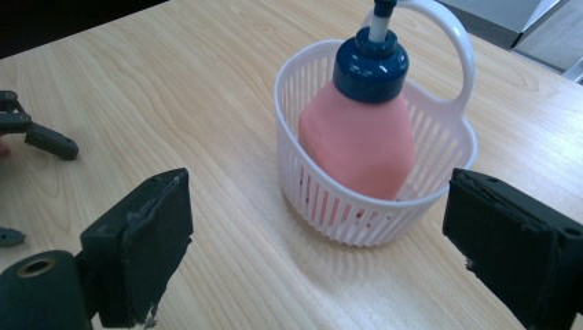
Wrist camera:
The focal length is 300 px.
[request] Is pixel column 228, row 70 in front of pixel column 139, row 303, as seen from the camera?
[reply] no
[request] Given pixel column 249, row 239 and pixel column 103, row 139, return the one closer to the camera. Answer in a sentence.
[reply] Of pixel column 249, row 239 and pixel column 103, row 139, nearest the camera position is pixel column 249, row 239.
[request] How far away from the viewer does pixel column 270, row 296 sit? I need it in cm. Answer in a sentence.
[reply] The distance from the camera to pixel column 270, row 296 is 20.9 cm.
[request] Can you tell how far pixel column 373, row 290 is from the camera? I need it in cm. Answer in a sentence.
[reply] Pixel column 373, row 290 is at a depth of 21.0 cm.
